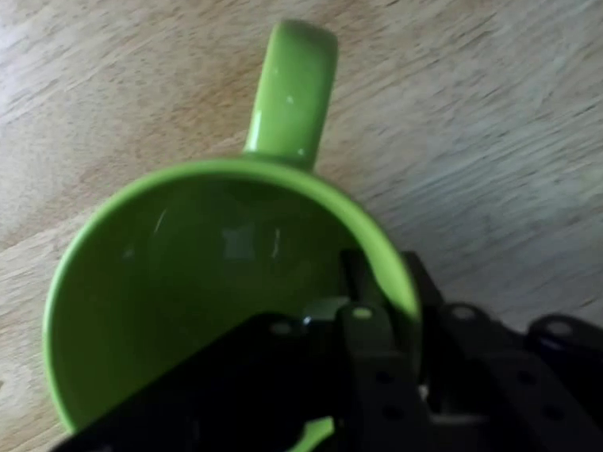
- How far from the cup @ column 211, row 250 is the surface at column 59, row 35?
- Looks like 129 millimeters.
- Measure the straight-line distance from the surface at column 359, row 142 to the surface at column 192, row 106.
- About 78 millimeters.
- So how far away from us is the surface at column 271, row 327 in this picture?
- It's 120 millimeters away.
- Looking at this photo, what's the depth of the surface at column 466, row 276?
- I'd estimate 287 millimeters.
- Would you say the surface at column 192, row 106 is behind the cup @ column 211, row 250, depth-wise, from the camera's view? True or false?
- true
